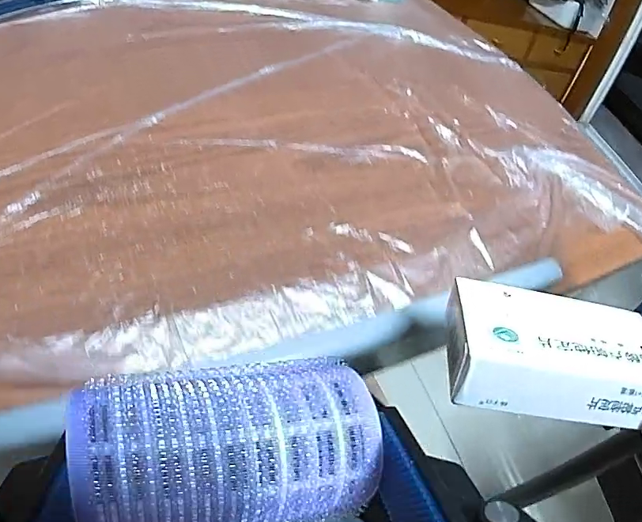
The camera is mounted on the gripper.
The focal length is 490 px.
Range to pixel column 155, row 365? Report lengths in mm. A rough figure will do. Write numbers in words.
one hundred sixty-seven millimetres
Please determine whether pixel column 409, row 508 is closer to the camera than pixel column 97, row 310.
yes
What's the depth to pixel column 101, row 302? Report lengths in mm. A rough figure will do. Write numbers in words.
one hundred seventy-six millimetres
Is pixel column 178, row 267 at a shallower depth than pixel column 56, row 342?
no
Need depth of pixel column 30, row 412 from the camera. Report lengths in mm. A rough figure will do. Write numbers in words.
one hundred twenty-four millimetres
